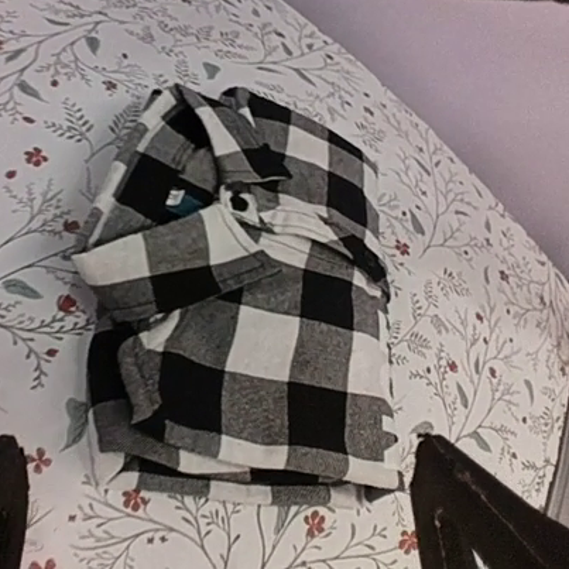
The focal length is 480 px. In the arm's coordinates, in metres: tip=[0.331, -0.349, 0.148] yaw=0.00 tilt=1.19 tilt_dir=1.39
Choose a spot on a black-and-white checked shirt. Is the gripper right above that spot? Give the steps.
Black-and-white checked shirt: pixel (240, 384)
Where the gripper would land: (95, 514)
Offset right in the image ≈ 0.060 m
Offset up in the image ≈ 0.067 m
Image right, in the arm's axes = (cos(yaw), sin(yaw)) = (cos(0.00), sin(0.00)) = (1.000, 0.000)
Image up, in the arm's axes = (-sin(yaw), cos(yaw)) = (0.000, 1.000)
Move = offset right × image right + offset up × image up = 0.060 × (1.000, 0.000) + 0.067 × (0.000, 1.000) = (0.060, 0.067) m
Target = tip + move = (0.331, -0.349) + (0.060, 0.067) = (0.391, -0.282) m
Length of the move = √(0.060² + 0.067²) = 0.090 m
Lined up (within 0.02 m)? 0.090 ≥ 0.02, so no
